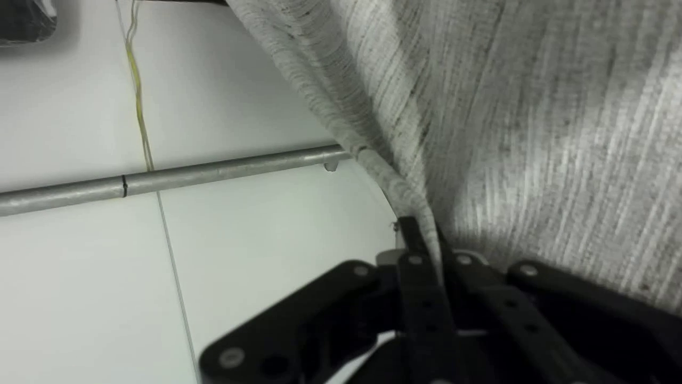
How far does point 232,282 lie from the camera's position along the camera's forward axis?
0.801 m

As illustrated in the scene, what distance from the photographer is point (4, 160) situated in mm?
836

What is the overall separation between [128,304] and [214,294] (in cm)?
14.9

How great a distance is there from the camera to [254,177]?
95.9 centimetres

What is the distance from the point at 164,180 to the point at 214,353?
0.801m

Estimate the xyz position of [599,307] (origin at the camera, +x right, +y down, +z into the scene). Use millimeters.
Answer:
(67, 30, 102)

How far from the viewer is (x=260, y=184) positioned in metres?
0.952

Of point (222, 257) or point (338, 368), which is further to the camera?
point (222, 257)

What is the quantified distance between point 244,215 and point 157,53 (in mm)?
597

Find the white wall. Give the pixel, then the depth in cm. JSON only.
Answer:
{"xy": [266, 229], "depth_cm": 89.3}

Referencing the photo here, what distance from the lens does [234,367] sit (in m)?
0.083

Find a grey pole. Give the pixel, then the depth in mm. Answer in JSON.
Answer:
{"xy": [240, 168], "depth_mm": 921}

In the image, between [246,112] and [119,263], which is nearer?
[119,263]

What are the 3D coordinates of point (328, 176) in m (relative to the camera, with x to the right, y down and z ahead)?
(-0.038, -0.044, 1.043)

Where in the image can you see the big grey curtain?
(554, 133)

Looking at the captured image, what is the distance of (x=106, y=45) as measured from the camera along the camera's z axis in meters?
1.096

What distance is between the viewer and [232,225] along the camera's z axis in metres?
0.869

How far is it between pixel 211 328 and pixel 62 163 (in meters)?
0.510

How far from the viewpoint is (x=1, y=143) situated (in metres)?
0.853

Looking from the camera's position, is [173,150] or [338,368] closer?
[338,368]
